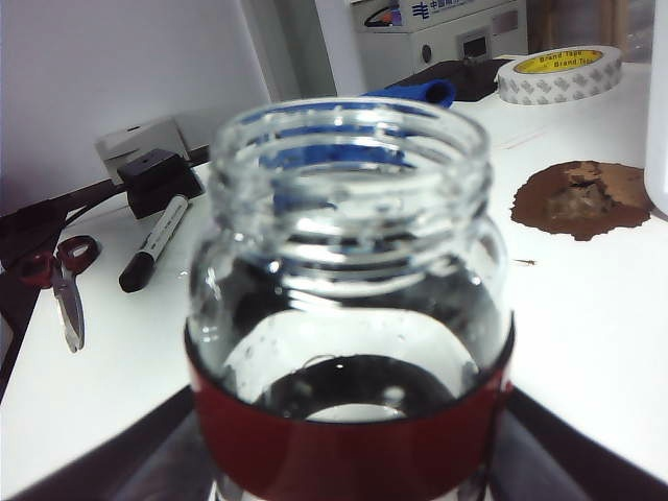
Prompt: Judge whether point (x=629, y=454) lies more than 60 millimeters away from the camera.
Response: yes

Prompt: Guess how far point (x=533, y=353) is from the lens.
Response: about 197 millimeters

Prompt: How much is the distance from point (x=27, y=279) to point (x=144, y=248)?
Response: about 114 millimeters

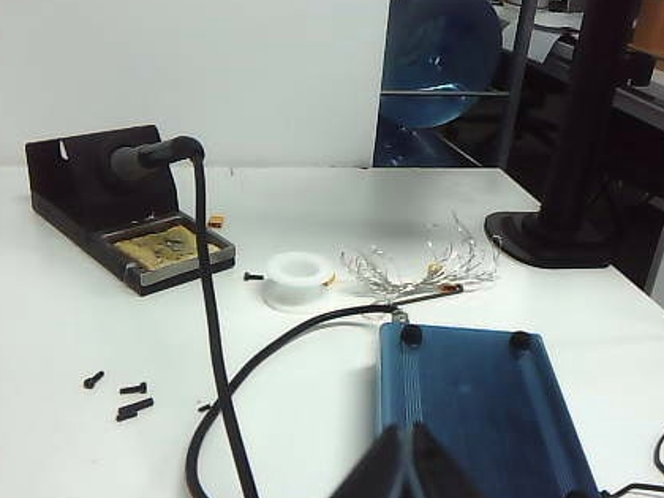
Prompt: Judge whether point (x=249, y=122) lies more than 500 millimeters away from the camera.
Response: yes

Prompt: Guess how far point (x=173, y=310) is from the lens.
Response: about 460 millimeters

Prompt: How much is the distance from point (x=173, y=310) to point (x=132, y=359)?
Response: about 56 millimeters

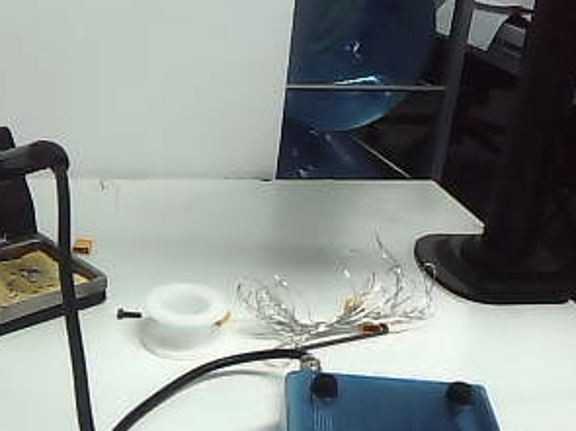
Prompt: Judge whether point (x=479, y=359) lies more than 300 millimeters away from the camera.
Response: yes

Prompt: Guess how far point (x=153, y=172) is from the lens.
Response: about 693 millimeters

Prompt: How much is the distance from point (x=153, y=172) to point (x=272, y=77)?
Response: about 117 millimeters

